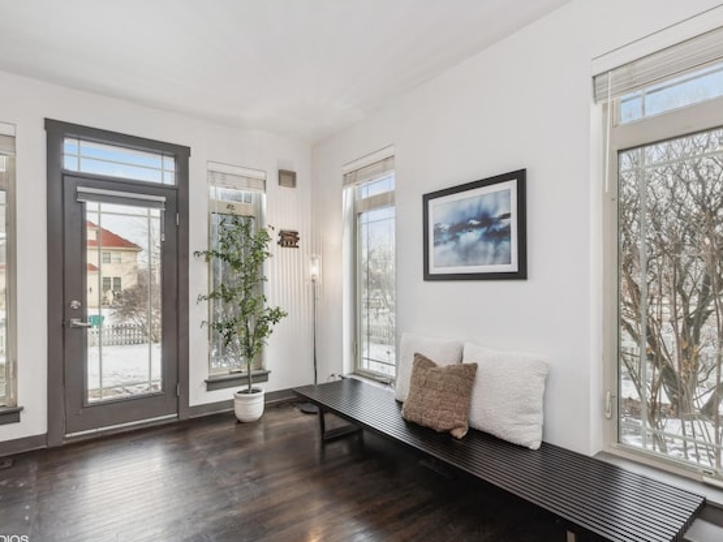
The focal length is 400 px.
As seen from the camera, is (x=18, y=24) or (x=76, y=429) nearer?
(x=18, y=24)

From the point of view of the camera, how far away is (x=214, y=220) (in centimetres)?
380

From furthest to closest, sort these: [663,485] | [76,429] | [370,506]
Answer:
[76,429], [370,506], [663,485]

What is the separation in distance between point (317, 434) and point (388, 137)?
256 cm

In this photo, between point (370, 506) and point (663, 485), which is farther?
point (370, 506)

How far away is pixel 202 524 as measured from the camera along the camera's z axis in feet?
6.63

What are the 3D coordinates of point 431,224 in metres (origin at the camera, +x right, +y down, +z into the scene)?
(0.52, -0.35, 3.03)

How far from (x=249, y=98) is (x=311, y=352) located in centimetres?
261

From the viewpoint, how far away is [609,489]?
182cm

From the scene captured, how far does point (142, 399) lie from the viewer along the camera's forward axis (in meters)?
3.37

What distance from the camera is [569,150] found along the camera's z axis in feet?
7.41

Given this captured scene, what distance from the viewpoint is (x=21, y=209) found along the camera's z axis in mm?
2873

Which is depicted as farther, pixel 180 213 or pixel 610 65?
pixel 180 213

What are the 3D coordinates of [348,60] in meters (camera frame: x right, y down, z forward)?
(-0.10, -1.46, 2.78)

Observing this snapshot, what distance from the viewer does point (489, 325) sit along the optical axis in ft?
8.73

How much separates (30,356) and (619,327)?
3.94 m

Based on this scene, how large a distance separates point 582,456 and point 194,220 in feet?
11.2

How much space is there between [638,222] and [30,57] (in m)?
3.92

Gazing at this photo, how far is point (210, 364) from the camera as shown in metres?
3.78

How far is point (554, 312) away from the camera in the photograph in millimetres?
2323

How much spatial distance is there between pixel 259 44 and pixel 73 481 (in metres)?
3.02

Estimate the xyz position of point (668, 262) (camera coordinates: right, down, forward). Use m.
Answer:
(1.50, -0.04, 2.05)

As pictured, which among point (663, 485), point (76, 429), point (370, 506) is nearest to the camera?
point (663, 485)
